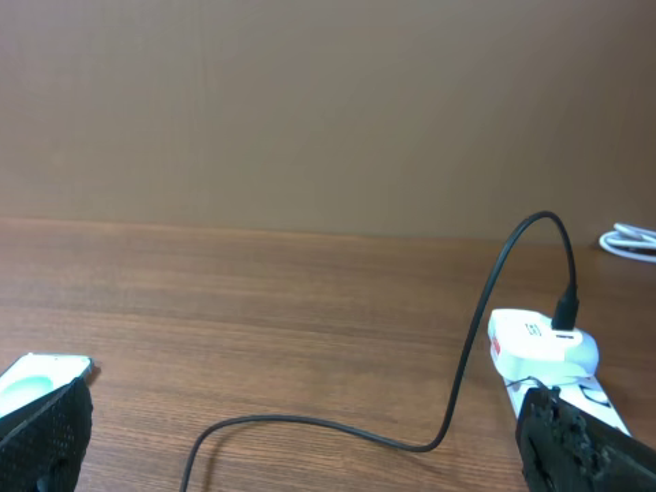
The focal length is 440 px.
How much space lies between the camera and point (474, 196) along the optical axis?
24.26 inches

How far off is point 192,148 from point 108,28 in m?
0.181

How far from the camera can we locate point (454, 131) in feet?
1.903

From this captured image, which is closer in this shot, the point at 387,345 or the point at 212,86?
the point at 387,345

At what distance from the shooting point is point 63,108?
23.67 inches

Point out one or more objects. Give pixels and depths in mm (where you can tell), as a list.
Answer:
- socket (545, 347): 331 mm
- cable (457, 384)
- phone (3, 397): 331 mm

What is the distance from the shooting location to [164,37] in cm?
55.2

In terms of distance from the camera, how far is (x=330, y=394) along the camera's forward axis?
0.358 meters

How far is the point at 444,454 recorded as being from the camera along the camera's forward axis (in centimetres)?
31.1

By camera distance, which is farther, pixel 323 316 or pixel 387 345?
pixel 323 316

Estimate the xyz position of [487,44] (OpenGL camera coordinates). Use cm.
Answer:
(18.8, 23.9, -53.3)

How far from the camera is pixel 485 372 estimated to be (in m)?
0.389

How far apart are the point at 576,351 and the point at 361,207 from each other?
357mm

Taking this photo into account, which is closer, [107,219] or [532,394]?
[532,394]

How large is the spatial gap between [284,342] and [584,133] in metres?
0.457

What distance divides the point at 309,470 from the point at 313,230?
1.314 feet

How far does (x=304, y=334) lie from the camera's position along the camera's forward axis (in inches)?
16.89

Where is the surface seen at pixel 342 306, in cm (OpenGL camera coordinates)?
(1.5, -6.5, -47.7)
